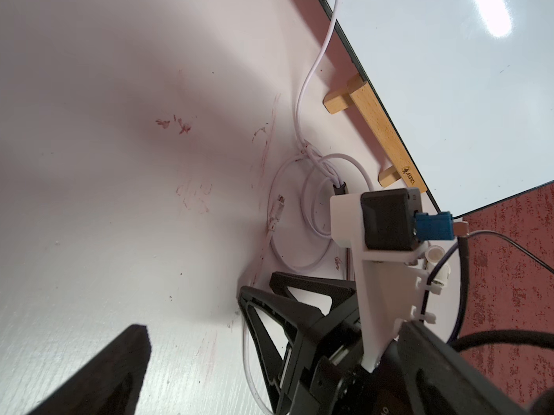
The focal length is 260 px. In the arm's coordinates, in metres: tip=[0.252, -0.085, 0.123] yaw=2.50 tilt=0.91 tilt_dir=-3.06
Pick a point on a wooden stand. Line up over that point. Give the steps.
Wooden stand: pixel (356, 95)
Spot straight below the gripper: (157, 277)
Error right in the picture ≈ 0.177 m
Error up in the picture ≈ 0.152 m
Picture right, in the arm's axes = (cos(yaw), sin(yaw)) = (cos(2.50), sin(2.50)) = (-0.801, 0.598)
Picture up, in the arm's axes = (-sin(yaw), cos(yaw)) = (-0.598, -0.801)
Move = error right × picture right + error up × picture up = 0.177 × (-0.801, 0.598) + 0.152 × (-0.598, -0.801) = (-0.233, -0.016) m
Goal = tip + move = (0.252, -0.085) + (-0.233, -0.016) = (0.019, -0.101) m
Distance to move = √((-0.233)² + (-0.016)²) = 0.234 m
Lined up before moving (within 0.02 m)? 0.234 ≥ 0.02, so no
